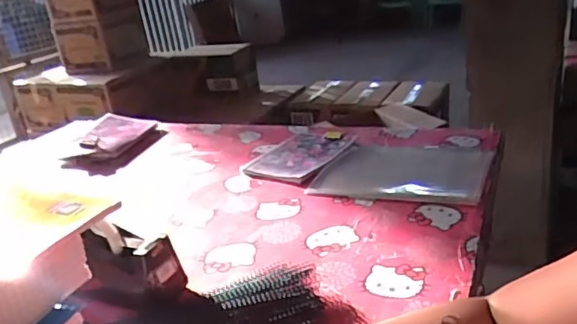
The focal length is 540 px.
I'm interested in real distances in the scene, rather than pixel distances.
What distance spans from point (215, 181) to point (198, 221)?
177 millimetres

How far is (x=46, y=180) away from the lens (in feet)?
4.18

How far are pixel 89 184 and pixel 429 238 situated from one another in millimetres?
751

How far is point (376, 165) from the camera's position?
1.07 m

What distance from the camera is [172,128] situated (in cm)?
147.3

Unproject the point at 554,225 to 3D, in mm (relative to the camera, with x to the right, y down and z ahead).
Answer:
(1056, 253, 2125)

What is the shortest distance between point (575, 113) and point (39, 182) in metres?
1.67

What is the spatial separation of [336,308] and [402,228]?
0.22 m

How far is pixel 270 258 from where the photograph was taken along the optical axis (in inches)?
32.25

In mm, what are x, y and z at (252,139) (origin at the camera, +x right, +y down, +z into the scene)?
(-87, -56, 1323)

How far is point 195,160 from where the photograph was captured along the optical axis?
1249mm

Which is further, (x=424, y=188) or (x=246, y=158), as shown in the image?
(x=246, y=158)

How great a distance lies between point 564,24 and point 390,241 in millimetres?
1969

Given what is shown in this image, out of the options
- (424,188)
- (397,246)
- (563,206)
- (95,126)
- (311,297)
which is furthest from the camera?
(563,206)

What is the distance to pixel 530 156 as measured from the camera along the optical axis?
2037mm

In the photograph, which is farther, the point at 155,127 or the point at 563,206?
the point at 563,206

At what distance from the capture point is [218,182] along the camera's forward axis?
1.11m

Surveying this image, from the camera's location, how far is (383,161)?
1.09m

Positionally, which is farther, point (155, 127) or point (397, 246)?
point (155, 127)

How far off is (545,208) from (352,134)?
48.70 inches

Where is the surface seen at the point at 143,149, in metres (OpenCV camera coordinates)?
(-0.370, -0.032, 1.381)

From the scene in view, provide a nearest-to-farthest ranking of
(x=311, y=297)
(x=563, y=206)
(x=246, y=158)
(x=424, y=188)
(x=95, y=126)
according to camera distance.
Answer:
1. (x=311, y=297)
2. (x=424, y=188)
3. (x=246, y=158)
4. (x=95, y=126)
5. (x=563, y=206)

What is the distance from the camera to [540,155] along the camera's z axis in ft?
6.69
